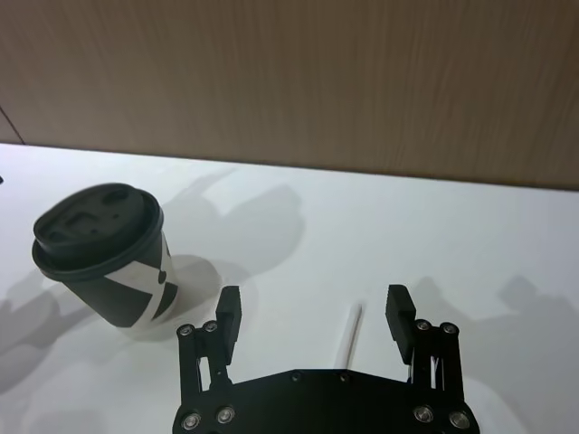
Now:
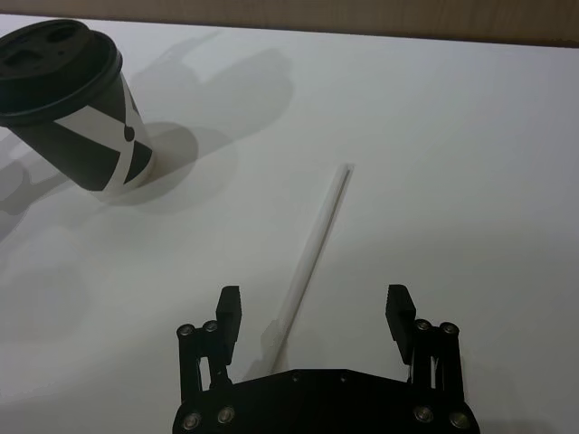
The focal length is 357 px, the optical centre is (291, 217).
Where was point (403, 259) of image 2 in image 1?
hidden
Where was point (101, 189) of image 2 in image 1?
[130, 326]
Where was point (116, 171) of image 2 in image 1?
[146, 311]
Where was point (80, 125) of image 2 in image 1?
[123, 276]
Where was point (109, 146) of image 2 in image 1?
[143, 291]
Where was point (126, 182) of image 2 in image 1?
[153, 318]
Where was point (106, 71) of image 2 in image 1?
[151, 230]
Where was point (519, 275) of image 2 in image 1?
[534, 420]
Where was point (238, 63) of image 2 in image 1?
[254, 198]
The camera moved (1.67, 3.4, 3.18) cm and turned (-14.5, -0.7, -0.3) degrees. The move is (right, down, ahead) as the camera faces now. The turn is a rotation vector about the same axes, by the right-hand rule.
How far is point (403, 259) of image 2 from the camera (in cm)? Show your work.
Same point in image 1: hidden, so can't triangulate
Depth ≈ 22.3 cm
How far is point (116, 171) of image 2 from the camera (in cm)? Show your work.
Same point in image 1: (146, 311)
Lens distortion: small
With the camera's turn undone = (146, 311) rotated by (14.5, 0.7, 0.3) degrees = (155, 218)
Shift in y = 218 − 171 = 47 px
Pixels from centre = 218 − 217 = 1 px
Depth = (focal length × move down − pixels from centre × move ahead) / shift = (357 × 3.4 − 1 × 3.18) / 47 = (1213.8 − 3.18) / 47 = 1210.62 / 47 = 25.8 cm
